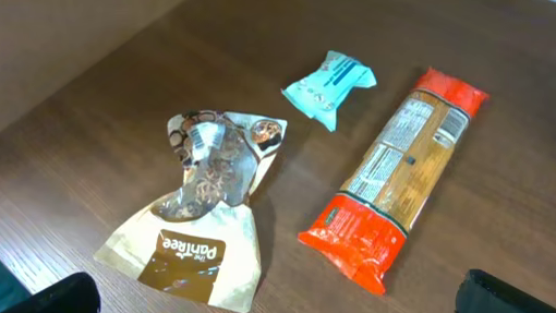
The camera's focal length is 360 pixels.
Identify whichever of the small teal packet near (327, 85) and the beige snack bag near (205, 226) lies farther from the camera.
The small teal packet
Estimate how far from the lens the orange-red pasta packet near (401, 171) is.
Approximately 0.385 m
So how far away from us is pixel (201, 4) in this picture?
Approximately 0.599 m
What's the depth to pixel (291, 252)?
Approximately 0.374 m
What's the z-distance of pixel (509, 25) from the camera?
Approximately 0.554 m
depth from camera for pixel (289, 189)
Approximately 0.414 m
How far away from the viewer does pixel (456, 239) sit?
Approximately 0.376 m
